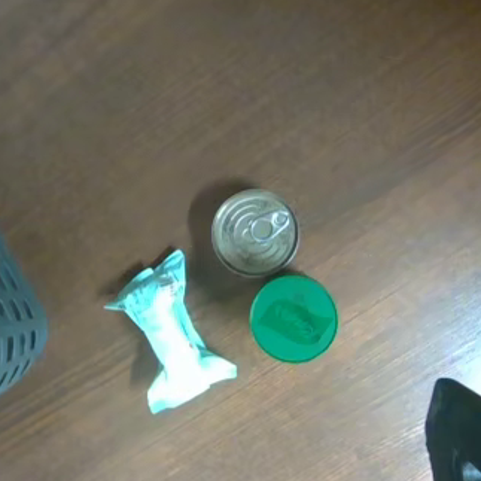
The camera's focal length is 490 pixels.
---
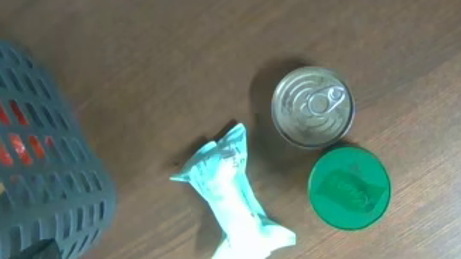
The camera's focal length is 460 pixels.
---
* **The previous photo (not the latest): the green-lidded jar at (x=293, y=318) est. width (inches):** 2.6
